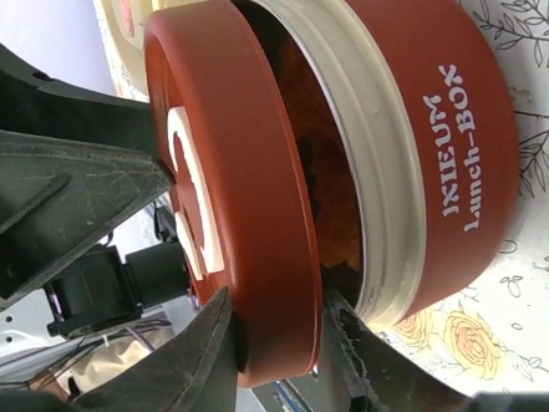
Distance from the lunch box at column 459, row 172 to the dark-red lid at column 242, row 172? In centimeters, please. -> My estimate is 5.5 cm.
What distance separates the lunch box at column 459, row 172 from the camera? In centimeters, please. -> The lunch box at column 459, row 172 sits about 13.2 cm away.
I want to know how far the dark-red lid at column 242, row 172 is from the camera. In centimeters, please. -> It's 11.4 cm away.
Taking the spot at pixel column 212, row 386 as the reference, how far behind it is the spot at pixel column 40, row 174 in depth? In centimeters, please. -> Approximately 9.8 cm.
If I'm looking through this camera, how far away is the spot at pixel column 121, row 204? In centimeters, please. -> Somewhere near 19.0 cm.
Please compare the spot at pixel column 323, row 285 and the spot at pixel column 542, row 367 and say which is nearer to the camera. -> The spot at pixel column 323, row 285 is the nearer one.
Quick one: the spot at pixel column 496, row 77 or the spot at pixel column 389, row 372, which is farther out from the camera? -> The spot at pixel column 496, row 77 is deeper.
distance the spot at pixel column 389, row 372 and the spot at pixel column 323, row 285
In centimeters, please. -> It comes to 5.3 cm.
